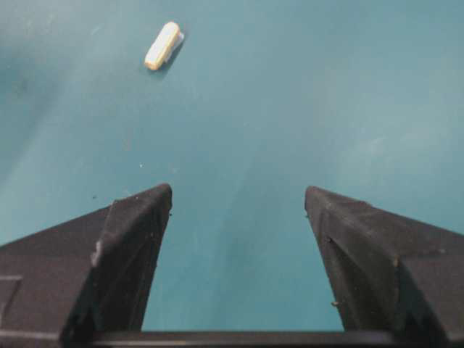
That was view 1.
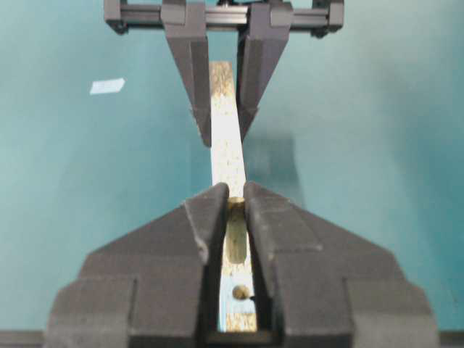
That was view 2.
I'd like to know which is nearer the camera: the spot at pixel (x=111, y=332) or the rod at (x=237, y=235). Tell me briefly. The spot at pixel (x=111, y=332).
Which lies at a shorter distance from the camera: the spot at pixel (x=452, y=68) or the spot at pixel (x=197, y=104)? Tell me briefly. Going with the spot at pixel (x=197, y=104).
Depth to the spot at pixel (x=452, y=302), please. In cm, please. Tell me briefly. About 25.6cm from the camera.
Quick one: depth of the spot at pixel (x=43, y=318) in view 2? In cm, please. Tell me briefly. Around 24.6cm.
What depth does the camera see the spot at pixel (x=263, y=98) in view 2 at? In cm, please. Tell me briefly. Somewhere near 39.4cm.
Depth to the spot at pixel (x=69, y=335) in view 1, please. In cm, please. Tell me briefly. Looks like 8.2cm.
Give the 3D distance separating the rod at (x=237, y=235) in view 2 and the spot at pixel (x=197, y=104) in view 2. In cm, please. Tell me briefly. Straight line: 16.9cm.
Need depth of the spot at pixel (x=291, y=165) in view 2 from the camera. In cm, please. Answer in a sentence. Its depth is about 33.3cm.
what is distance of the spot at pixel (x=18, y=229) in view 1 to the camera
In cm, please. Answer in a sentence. It's 19.1cm away.
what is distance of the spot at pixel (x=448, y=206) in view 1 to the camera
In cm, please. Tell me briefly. 23.4cm, roughly.
